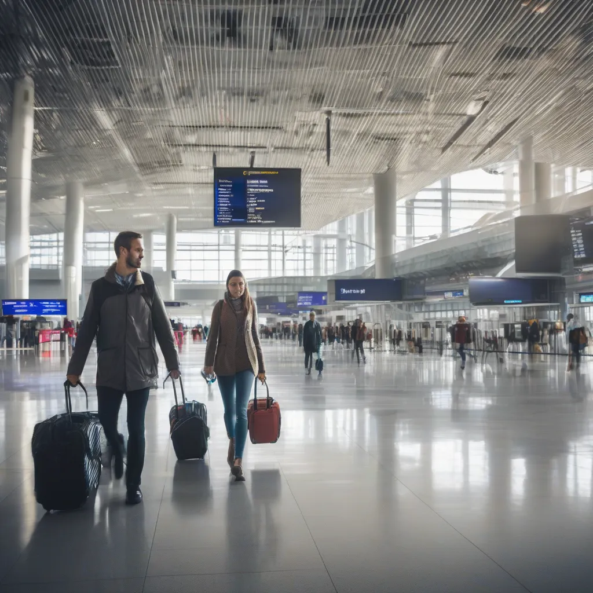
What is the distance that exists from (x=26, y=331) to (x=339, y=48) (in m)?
28.5

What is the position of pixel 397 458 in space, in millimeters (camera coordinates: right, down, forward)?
(891, 1427, 6395)

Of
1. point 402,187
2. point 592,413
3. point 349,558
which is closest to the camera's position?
point 349,558

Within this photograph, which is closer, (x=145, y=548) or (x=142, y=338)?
(x=145, y=548)

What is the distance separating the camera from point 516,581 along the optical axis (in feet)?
10.8

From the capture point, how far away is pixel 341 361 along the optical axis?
25.6m

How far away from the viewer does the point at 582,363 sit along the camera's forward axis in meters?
23.7

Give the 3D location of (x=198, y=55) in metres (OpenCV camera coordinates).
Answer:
(-2.41, -5.95, 17.94)

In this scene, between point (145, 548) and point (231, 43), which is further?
point (231, 43)

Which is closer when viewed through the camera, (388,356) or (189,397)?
(189,397)

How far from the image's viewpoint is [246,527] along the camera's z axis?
4207 millimetres

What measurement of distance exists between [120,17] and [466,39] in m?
7.85

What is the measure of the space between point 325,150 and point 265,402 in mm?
22604

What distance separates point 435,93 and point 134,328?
702 inches

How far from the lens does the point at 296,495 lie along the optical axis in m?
5.04

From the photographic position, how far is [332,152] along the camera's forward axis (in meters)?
28.2

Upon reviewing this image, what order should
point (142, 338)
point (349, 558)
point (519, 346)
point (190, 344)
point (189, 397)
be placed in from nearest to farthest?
point (349, 558), point (142, 338), point (189, 397), point (519, 346), point (190, 344)

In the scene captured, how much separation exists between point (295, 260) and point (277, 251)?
2342 mm

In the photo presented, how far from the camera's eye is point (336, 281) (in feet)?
95.7

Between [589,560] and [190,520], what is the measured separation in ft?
7.28

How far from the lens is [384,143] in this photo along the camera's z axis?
26734 millimetres

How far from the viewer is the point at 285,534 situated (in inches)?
161

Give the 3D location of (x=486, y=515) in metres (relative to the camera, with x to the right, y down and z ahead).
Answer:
(1.17, 1.35, 4.46)
